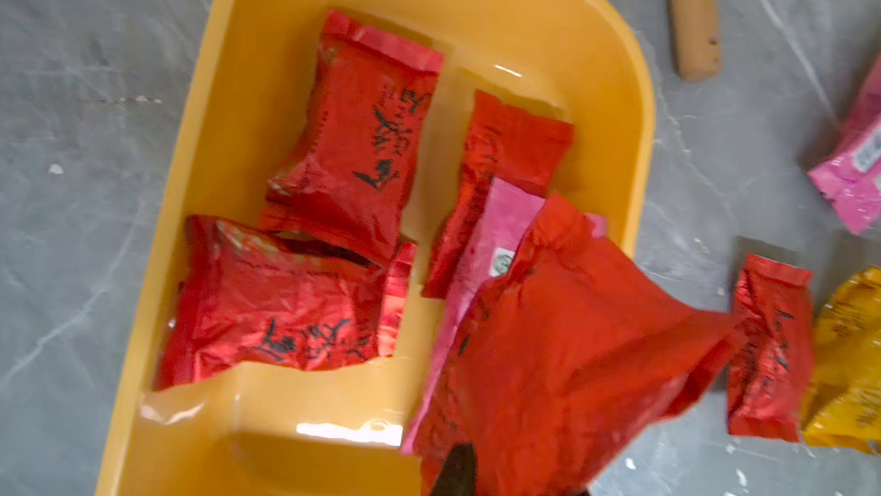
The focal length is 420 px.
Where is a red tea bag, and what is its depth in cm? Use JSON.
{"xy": [278, 302], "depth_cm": 14.9}
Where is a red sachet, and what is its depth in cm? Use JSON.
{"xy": [340, 189], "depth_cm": 16.7}
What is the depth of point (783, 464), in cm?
28.3
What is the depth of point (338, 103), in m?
0.17
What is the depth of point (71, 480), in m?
0.18
